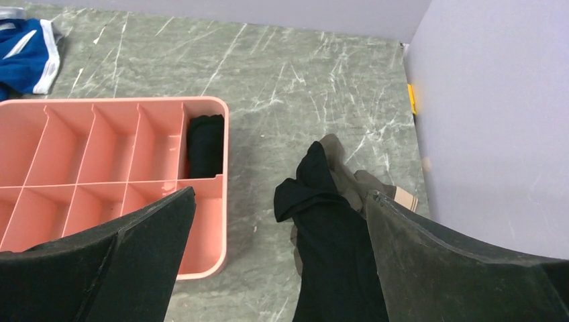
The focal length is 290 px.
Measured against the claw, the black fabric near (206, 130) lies left.
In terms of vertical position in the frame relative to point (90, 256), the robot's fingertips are further up.
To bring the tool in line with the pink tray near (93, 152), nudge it left.
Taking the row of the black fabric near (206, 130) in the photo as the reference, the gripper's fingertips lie below it.
